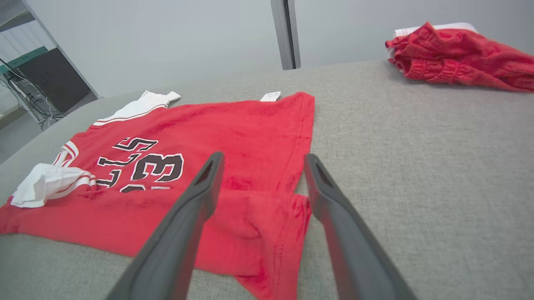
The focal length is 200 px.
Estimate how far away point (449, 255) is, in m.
0.132
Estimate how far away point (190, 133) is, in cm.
27.9
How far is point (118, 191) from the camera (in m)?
0.231
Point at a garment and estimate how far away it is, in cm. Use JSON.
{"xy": [444, 55], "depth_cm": 24.6}
